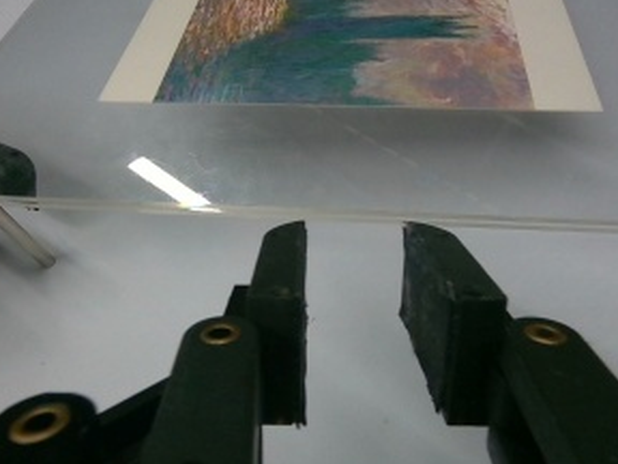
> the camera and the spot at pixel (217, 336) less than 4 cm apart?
no
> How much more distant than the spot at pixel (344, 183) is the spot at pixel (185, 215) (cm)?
3.1 cm
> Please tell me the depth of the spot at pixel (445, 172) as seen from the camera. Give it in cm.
18.7 cm
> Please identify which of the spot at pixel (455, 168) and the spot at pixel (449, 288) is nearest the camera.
the spot at pixel (449, 288)
